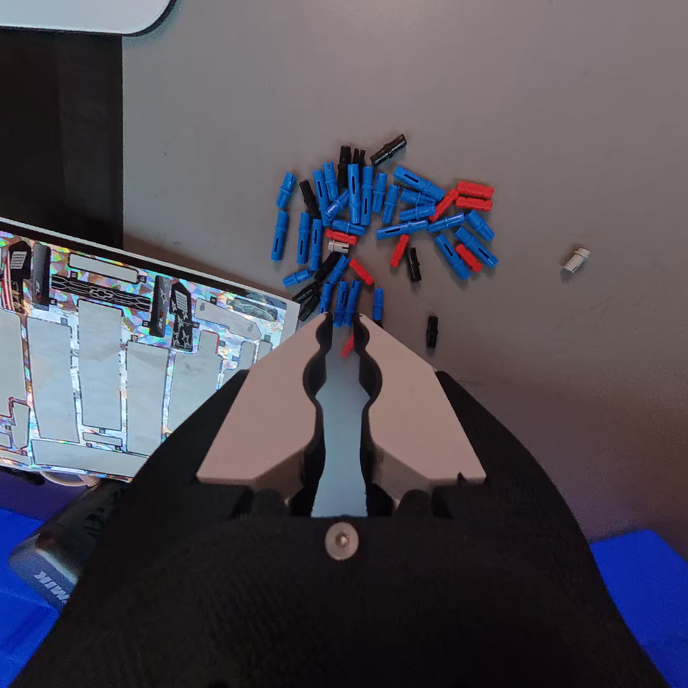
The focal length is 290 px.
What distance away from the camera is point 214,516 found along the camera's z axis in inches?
2.24

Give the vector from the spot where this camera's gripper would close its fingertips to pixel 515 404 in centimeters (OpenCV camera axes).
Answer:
(9.4, 4.7, 0.5)

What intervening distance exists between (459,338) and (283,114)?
135 millimetres

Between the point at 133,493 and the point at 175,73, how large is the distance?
0.569ft

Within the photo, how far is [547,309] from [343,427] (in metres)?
0.127

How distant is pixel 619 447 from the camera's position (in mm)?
155

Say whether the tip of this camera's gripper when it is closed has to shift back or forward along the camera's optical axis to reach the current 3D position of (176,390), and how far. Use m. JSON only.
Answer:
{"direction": "forward", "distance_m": 0.023}

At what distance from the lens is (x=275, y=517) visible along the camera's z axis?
54 millimetres

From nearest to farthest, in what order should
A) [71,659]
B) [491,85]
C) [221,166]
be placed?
[71,659] → [491,85] → [221,166]

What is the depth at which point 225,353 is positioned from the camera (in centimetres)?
16.8

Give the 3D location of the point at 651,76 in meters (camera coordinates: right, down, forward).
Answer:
(0.116, -0.101, 0.109)

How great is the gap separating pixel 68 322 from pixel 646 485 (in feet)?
1.086

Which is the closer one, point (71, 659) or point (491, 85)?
point (71, 659)

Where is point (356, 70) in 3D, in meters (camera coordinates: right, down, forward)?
(0.005, -0.115, 0.122)

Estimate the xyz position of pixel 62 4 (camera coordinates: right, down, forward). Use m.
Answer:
(-0.123, -0.148, 0.126)

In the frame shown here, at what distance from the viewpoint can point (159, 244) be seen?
0.522 feet

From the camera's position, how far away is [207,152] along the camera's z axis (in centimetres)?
14.1

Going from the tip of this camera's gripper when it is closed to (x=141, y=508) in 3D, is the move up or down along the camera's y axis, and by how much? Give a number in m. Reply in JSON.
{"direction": "down", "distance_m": 0.048}

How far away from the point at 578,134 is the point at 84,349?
0.861ft

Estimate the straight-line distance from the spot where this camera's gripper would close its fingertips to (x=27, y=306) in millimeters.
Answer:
169

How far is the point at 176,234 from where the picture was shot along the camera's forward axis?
0.156 m

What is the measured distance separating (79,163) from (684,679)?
35.5 cm

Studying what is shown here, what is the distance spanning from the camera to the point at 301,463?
69mm

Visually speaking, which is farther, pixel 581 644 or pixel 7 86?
pixel 7 86

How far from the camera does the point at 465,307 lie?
146 millimetres

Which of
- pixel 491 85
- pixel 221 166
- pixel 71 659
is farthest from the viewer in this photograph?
pixel 221 166

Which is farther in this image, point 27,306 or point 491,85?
point 27,306
